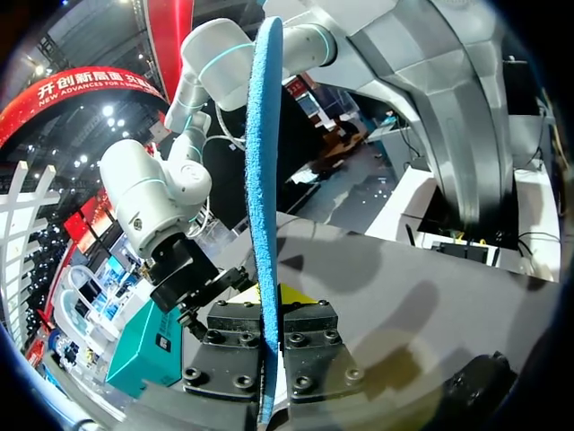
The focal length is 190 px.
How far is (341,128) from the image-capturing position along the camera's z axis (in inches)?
145.47

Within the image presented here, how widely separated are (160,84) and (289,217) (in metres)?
5.70

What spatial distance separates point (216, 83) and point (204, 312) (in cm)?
64.7

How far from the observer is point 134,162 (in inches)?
8.37

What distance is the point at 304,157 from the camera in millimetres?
2641

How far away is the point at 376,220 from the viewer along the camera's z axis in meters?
0.72

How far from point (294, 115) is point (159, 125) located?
18.546ft

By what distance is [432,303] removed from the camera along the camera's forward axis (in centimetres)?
18.2

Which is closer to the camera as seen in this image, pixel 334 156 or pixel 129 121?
pixel 334 156

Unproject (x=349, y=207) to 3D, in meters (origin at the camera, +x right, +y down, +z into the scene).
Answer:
(0.740, -0.073, 1.947)

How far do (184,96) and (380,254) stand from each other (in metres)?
0.58

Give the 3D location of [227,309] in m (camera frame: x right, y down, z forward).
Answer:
(-0.025, 0.045, 0.081)

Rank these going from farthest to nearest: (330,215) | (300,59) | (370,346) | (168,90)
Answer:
1. (168,90)
2. (330,215)
3. (300,59)
4. (370,346)

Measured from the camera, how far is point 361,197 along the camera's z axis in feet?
6.39

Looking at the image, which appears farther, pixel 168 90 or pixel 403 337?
pixel 168 90

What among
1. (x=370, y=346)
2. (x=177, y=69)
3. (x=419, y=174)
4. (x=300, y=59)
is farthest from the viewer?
(x=177, y=69)

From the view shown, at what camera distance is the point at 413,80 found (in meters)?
0.22

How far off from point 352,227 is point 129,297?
5.26 metres

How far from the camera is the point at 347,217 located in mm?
1845

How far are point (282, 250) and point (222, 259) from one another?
40.1 centimetres

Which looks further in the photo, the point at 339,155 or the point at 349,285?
the point at 339,155

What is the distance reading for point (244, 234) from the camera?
3.027ft

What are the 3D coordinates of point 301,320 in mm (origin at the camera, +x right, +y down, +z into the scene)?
(9, 45, 73)
